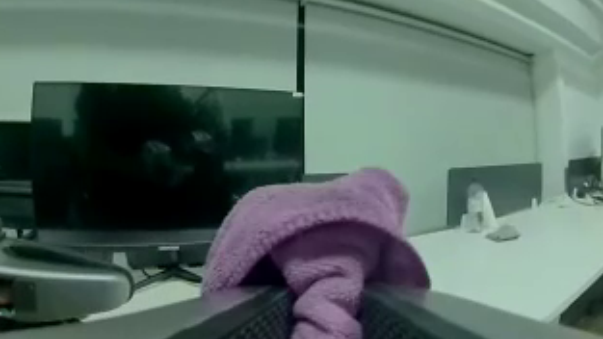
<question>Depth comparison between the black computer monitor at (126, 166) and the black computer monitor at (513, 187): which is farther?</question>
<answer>black computer monitor at (513, 187)</answer>
